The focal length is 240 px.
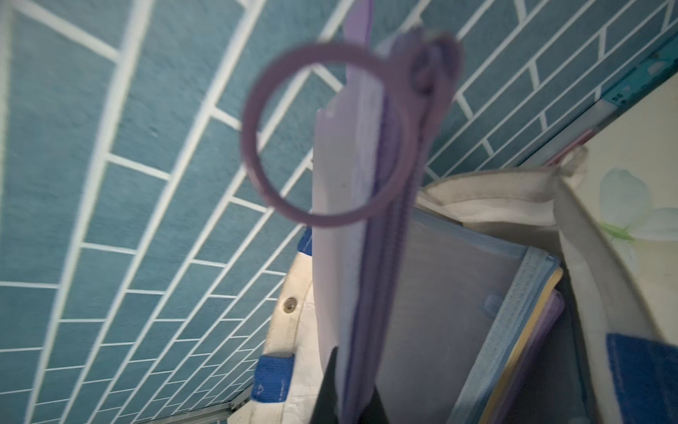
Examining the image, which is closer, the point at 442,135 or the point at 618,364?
the point at 618,364

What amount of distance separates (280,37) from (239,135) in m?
0.067

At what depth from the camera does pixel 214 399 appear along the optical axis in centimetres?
62.0

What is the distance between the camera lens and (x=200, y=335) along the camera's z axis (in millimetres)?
365

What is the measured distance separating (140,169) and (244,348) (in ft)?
1.309

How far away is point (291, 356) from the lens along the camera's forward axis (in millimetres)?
238

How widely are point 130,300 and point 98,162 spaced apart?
17.0cm

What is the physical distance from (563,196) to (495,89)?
16.8 cm

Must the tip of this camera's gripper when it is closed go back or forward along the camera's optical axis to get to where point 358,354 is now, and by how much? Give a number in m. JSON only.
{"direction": "back", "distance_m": 0.029}

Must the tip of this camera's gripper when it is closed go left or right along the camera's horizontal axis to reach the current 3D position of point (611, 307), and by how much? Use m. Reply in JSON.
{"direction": "right", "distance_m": 0.114}

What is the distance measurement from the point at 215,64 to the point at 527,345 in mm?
254

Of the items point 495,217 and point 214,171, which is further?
point 214,171

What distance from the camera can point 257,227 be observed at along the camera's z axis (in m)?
0.247

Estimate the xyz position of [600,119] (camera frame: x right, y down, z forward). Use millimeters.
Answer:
(316, -114, 291)

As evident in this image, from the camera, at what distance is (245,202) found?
220 millimetres

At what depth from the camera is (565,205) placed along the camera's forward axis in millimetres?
110

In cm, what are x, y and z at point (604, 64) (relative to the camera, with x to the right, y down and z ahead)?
(28.6, -15.8, 25.9)

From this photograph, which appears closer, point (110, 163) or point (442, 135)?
point (110, 163)

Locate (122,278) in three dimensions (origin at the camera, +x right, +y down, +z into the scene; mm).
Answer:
(-216, 54, 234)

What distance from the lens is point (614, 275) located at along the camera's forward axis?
0.095m

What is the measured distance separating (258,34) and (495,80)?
0.211 metres

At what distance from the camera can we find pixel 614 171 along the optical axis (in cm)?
26.1

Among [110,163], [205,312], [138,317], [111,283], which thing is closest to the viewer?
[110,163]

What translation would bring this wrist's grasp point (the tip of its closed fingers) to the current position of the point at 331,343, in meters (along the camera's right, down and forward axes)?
(-0.009, 0.041, 0.093)

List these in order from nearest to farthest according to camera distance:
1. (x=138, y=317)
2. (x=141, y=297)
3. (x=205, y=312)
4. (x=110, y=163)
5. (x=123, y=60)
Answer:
1. (x=123, y=60)
2. (x=110, y=163)
3. (x=141, y=297)
4. (x=138, y=317)
5. (x=205, y=312)

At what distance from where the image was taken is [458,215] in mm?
163

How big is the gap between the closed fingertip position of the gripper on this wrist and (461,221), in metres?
0.123
